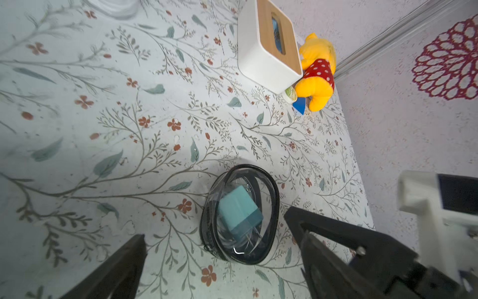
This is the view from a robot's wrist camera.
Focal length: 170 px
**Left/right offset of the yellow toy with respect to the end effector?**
right: 0.210 meters

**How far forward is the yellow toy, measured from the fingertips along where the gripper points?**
0.353 meters

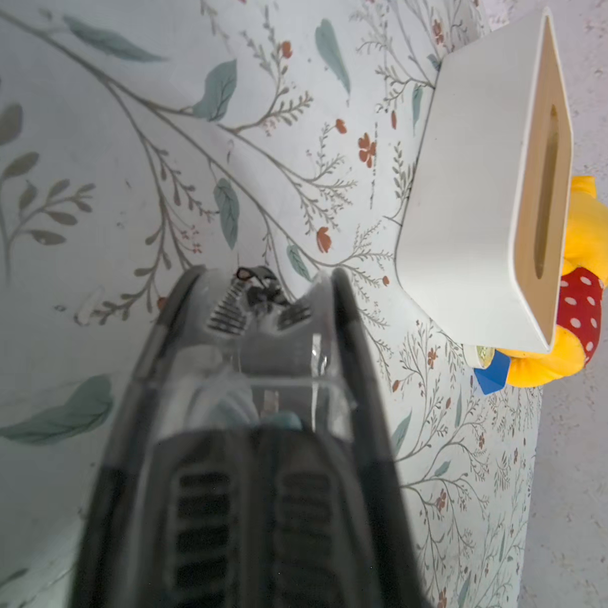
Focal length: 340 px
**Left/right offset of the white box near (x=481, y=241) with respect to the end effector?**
right: 0.100 meters

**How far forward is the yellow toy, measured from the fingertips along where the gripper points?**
0.247 meters

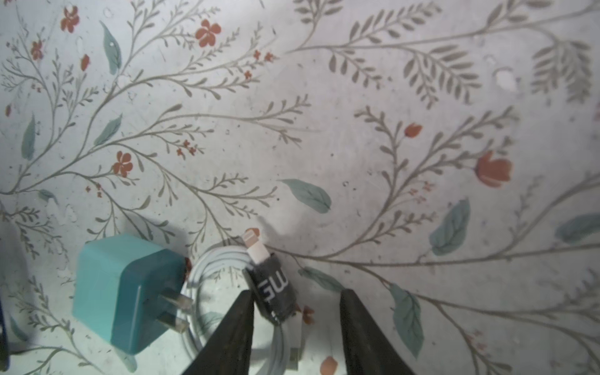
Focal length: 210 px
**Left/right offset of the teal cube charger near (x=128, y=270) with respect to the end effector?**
left: 0.080 meters

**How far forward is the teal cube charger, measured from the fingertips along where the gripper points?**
0.008 meters

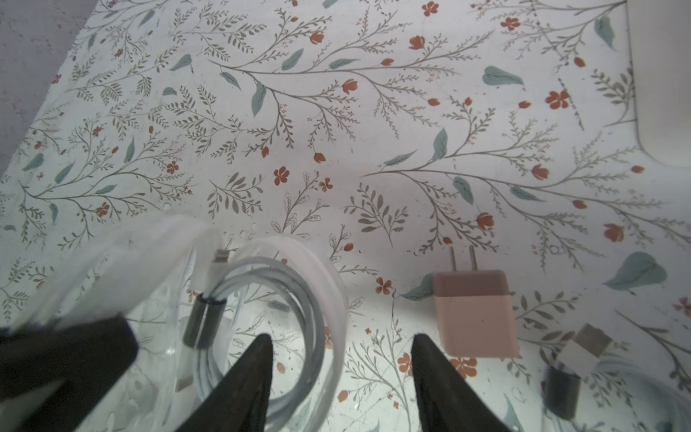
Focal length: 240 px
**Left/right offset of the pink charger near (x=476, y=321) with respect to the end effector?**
right: 0.080 meters

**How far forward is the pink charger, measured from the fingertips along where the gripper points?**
0.041 meters

